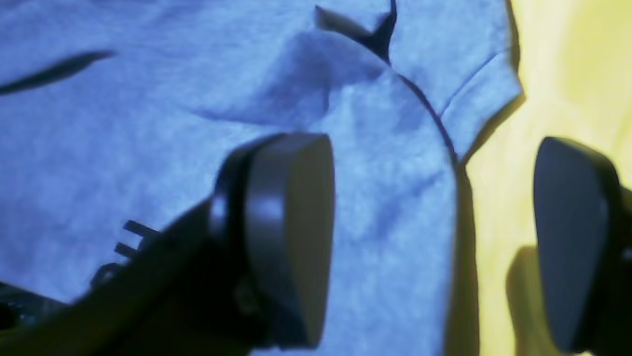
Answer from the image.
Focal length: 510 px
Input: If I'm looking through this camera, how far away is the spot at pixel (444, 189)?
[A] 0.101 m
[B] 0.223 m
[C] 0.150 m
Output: B
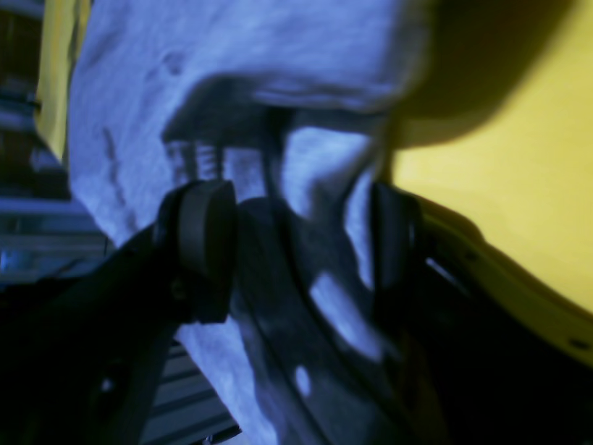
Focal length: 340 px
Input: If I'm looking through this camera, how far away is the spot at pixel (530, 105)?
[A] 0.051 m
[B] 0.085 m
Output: B
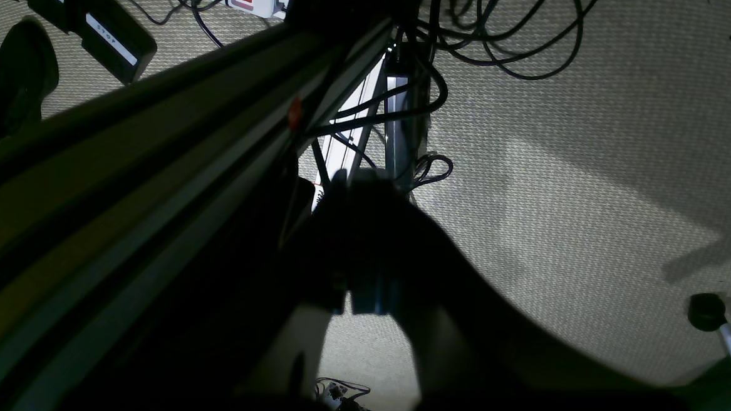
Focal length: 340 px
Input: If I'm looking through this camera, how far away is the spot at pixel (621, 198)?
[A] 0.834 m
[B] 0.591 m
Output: B
